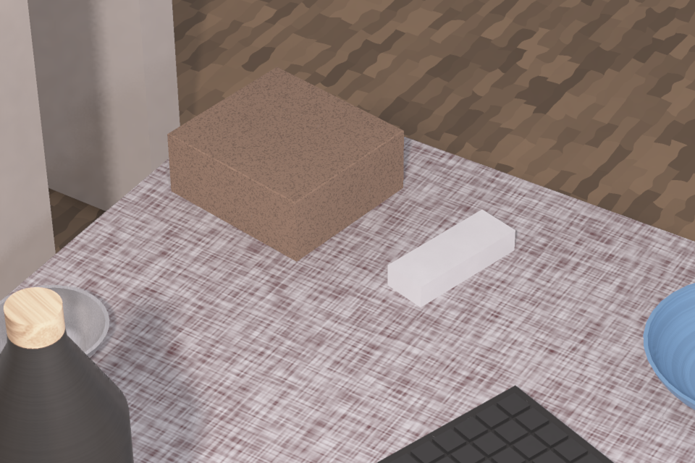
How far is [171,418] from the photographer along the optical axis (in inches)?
60.47

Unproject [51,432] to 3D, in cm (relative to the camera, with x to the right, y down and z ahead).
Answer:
(-15.3, 10.4, 115.7)

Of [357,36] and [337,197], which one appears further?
[357,36]

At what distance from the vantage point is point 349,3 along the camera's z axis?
3.234 meters

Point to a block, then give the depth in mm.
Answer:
[451, 257], 1642 mm

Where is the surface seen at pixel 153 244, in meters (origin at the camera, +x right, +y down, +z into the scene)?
(-0.146, 0.010, 1.688)

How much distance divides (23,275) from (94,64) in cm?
63.2

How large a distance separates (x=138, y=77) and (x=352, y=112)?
98.4 centimetres

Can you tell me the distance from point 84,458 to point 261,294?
1.595 ft

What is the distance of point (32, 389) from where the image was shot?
3.781 ft

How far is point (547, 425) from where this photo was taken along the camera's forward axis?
4.947 feet

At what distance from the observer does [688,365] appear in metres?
1.567

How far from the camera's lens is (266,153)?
5.523ft

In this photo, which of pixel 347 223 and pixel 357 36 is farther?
pixel 357 36

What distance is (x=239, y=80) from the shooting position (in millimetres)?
3079

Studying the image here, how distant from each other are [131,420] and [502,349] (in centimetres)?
26.8

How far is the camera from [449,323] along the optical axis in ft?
5.293

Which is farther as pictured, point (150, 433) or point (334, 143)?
point (334, 143)
